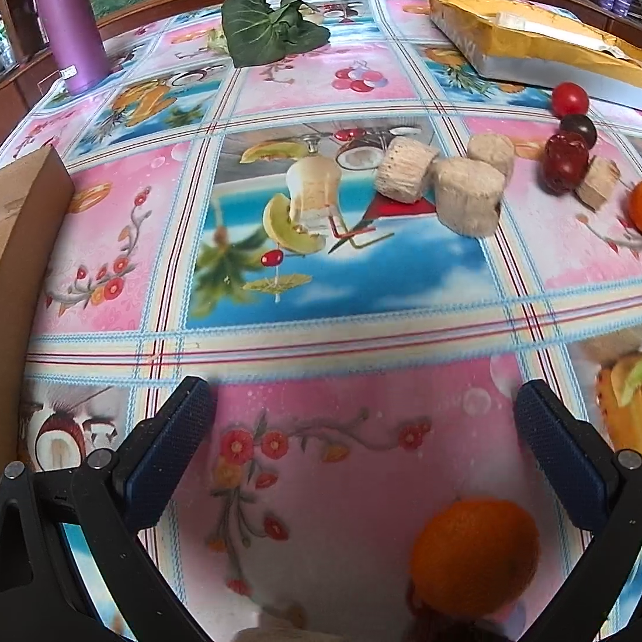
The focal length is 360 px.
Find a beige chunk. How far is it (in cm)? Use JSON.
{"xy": [401, 179], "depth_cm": 14.5}
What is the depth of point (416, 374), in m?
0.119
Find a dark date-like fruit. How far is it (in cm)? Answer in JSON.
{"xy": [564, 166], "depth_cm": 15.5}
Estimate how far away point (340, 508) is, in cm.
9.3
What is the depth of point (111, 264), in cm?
14.3
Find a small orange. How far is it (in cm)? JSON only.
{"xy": [476, 556], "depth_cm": 6.2}
